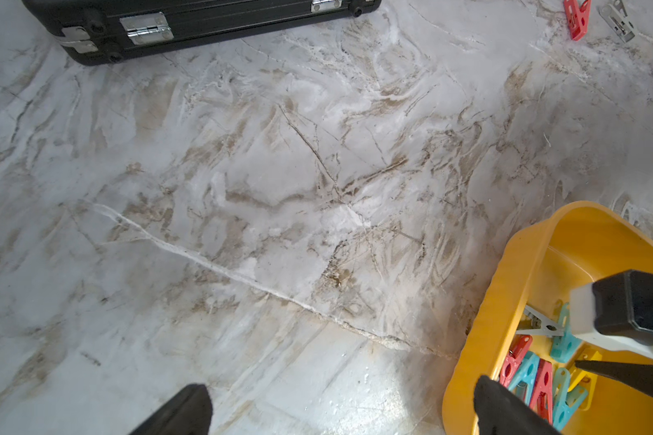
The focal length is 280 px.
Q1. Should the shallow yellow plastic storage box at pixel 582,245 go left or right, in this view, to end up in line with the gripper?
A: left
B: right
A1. A: left

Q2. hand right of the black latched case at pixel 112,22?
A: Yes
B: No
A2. A: Yes

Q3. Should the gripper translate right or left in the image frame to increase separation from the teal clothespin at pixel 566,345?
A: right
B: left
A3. B: left

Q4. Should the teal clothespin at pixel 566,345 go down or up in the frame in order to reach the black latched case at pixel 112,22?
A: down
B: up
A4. B: up

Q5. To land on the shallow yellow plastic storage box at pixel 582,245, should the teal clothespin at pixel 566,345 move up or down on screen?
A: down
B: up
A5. B: up

